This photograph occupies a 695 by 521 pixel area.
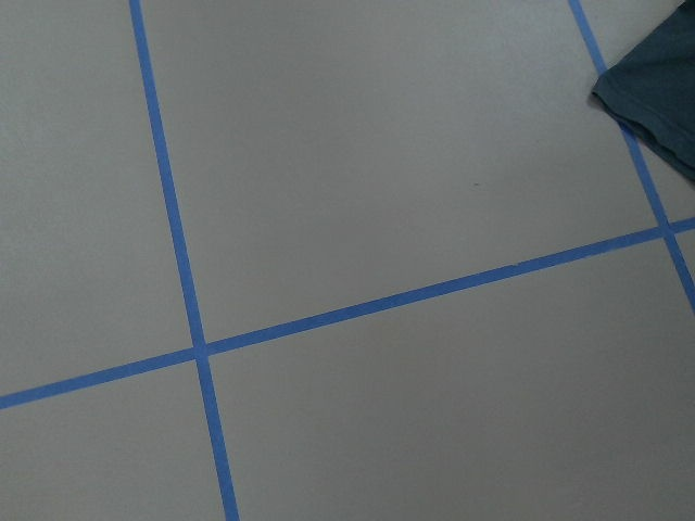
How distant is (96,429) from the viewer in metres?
0.396

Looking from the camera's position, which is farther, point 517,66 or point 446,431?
point 517,66

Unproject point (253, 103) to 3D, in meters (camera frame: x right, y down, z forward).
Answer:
(-0.085, -0.143, 0.453)

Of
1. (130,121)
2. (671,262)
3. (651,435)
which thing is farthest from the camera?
(130,121)

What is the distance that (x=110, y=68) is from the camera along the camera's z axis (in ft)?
1.514

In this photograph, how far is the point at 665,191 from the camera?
1.419 ft

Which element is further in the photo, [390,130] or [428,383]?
[390,130]

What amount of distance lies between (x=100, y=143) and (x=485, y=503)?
438 millimetres

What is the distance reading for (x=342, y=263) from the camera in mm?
422

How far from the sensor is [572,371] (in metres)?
0.402

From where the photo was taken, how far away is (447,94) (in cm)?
45.3

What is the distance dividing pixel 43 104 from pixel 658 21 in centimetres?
57.1

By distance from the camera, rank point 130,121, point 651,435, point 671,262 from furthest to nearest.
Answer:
1. point 130,121
2. point 671,262
3. point 651,435

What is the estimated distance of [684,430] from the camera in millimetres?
392

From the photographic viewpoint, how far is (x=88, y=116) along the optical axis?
0.452 metres

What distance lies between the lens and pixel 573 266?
0.420 m

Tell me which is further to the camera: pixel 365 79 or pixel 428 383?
pixel 365 79

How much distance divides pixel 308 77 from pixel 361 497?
1.173ft

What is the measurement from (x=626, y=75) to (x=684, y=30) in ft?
0.252

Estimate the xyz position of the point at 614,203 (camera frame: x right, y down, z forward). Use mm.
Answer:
(227, -51, 431)

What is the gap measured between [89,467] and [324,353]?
0.659 feet

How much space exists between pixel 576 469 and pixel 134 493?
339 millimetres

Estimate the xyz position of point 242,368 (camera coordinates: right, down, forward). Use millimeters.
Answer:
(-84, 84, 405)
